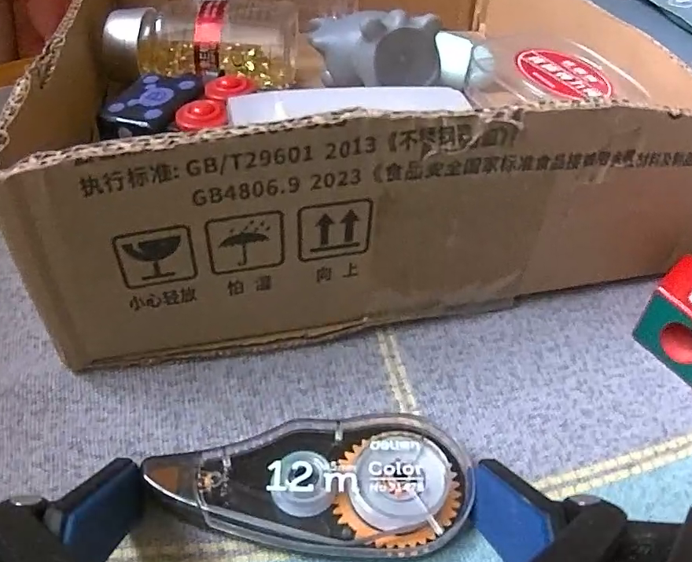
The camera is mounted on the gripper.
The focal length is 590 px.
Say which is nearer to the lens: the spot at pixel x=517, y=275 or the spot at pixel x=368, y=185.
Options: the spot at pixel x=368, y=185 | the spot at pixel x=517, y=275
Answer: the spot at pixel x=368, y=185
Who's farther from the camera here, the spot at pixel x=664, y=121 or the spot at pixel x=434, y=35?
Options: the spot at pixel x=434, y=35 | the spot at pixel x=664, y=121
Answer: the spot at pixel x=434, y=35
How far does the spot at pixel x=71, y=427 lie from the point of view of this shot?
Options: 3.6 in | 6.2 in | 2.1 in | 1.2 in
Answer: 6.2 in
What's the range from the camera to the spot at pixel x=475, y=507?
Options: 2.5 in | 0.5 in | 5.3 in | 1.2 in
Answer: 5.3 in
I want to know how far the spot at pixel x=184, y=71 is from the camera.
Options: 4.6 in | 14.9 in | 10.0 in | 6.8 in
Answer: 10.0 in
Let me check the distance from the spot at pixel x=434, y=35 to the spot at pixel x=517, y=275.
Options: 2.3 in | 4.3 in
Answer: 4.3 in
